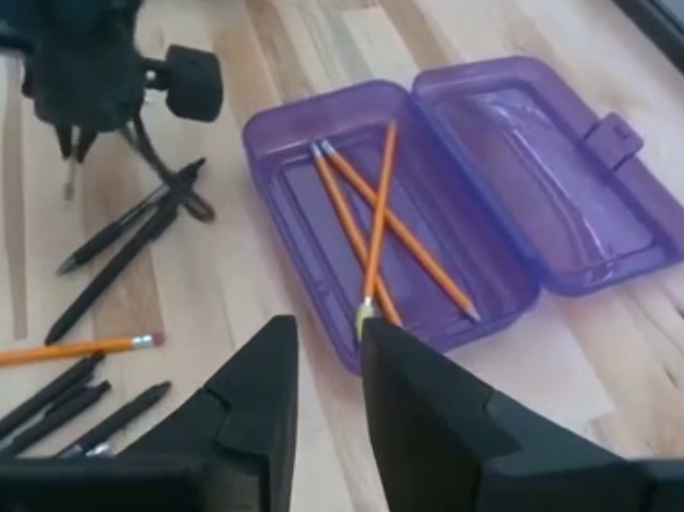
If this photo were printed mirror-reversed across a two-page spread, which page would the black pen located at x=122, y=416 be on, right or left?
right
Looking at a see-through print of this image from the printed side, is the orange pencil located at x=18, y=357 to the right or left of the black pen located at x=122, y=416?
left
Which way should I slide the crop box to centre the orange pencil located at x=18, y=357, left or right?
left
